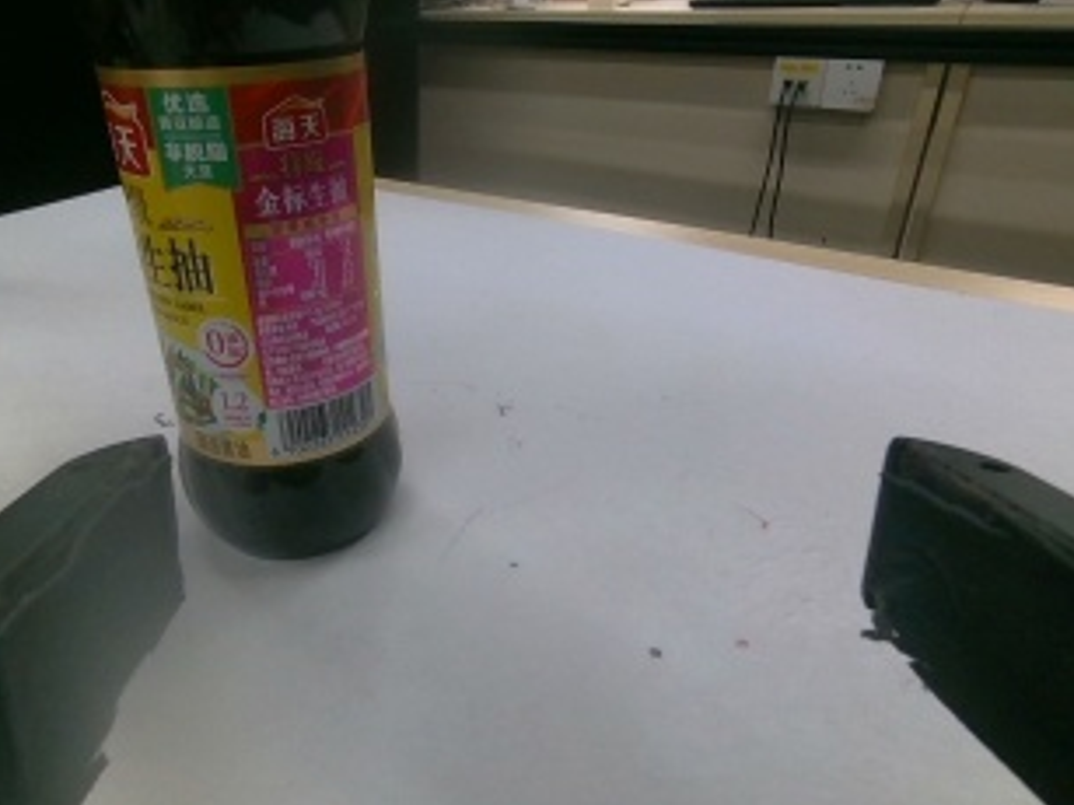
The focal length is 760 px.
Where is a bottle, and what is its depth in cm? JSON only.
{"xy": [225, 71], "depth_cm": 15.4}
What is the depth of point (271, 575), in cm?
21.6
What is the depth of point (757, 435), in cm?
26.7
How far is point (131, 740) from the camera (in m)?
0.17
